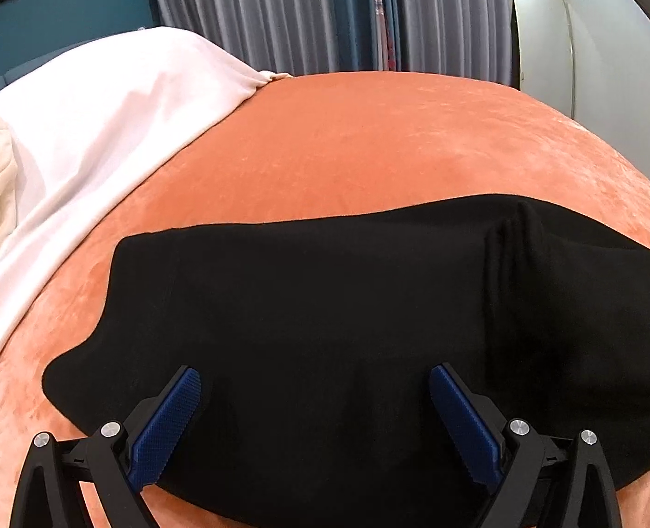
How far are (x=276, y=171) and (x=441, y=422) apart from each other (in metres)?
0.311

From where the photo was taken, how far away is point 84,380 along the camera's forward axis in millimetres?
122

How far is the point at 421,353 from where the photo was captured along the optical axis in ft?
0.390

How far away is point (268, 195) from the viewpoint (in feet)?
0.946

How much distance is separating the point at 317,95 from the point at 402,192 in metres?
0.613

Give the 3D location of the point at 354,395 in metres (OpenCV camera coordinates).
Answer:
(0.012, 0.054, 0.109)

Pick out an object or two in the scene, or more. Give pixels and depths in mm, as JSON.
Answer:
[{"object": "white sheet", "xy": [120, 116], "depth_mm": 384}, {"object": "black knit pants", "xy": [337, 348], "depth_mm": 125}, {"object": "orange velvet bedspread", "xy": [384, 144], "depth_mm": 371}]

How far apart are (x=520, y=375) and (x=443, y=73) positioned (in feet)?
6.574

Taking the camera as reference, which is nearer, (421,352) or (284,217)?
(421,352)

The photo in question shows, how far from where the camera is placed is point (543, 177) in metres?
0.294

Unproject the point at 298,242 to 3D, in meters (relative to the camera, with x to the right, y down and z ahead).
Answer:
(-0.016, -0.013, 0.173)

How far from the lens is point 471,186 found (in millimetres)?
274

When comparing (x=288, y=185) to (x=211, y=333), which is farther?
(x=288, y=185)

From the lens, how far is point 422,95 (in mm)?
661

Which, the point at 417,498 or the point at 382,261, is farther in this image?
the point at 382,261

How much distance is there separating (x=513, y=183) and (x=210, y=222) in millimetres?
340

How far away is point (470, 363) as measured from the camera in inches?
4.58

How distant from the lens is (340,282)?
5.86 inches
